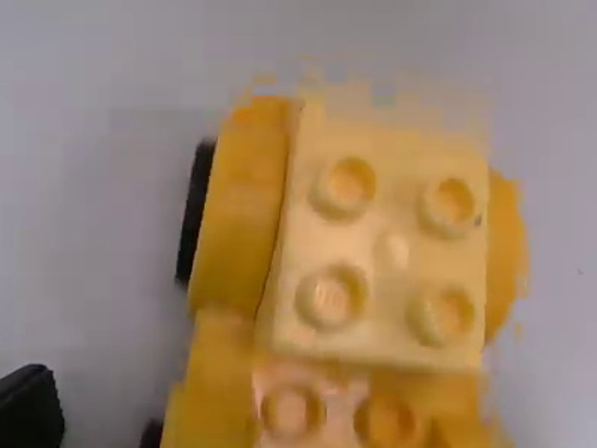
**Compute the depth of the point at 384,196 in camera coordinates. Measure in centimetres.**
8.8 centimetres

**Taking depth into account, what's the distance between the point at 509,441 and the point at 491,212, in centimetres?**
5.5 centimetres

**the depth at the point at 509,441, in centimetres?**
12.2 centimetres

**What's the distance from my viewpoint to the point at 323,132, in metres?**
0.090 metres

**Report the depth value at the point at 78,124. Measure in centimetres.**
12.2 centimetres

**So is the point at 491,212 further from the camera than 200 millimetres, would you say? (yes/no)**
no

